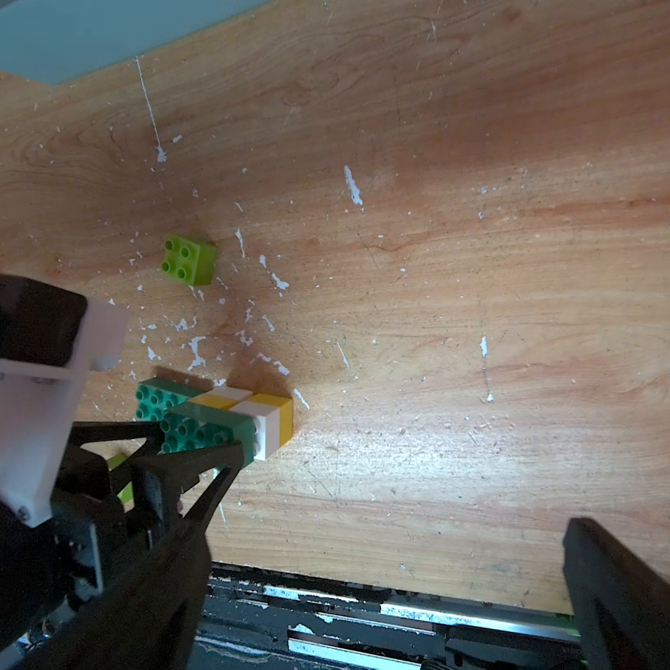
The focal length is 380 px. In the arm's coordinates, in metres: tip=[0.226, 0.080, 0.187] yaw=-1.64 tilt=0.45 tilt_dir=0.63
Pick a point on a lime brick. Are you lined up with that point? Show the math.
Lime brick: pixel (190, 257)
Going straight down, the gripper lands at: (463, 373)
Gap right in the picture ≈ -0.210 m
Gap up in the picture ≈ 0.076 m
Picture right, in the arm's axes = (cos(yaw), sin(yaw)) = (cos(-1.64), sin(-1.64)) = (-0.069, -0.998)
Picture up, in the arm's axes = (-sin(yaw), cos(yaw)) = (0.998, -0.069)
Move = gap right × picture right + gap up × picture up = -0.210 × (-0.069, -0.998) + 0.076 × (0.998, -0.069) = (0.090, 0.204) m
Target = tip + move = (0.226, 0.080) + (0.090, 0.204) = (0.316, 0.284) m
Distance to move = √(0.090² + 0.204²) = 0.223 m
Lined up (within 0.02 m)? 0.223 ≥ 0.02, so no
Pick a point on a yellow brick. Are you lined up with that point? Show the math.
Yellow brick: pixel (276, 401)
Going straight down, the gripper lands at: (463, 373)
Gap right in the picture ≈ -0.143 m
Gap up in the picture ≈ -0.029 m
Picture right, in the arm's axes = (cos(yaw), sin(yaw)) = (cos(-1.64), sin(-1.64)) = (-0.069, -0.998)
Picture up, in the arm's axes = (-sin(yaw), cos(yaw)) = (0.998, -0.069)
Move = gap right × picture right + gap up × picture up = -0.143 × (-0.069, -0.998) + (-0.029) × (0.998, -0.069) = (-0.019, 0.145) m
Target = tip + move = (0.226, 0.080) + (-0.019, 0.145) = (0.207, 0.225) m
Distance to move = √((-0.019)² + 0.145²) = 0.146 m
Lined up (within 0.02 m)? 0.146 ≥ 0.02, so no
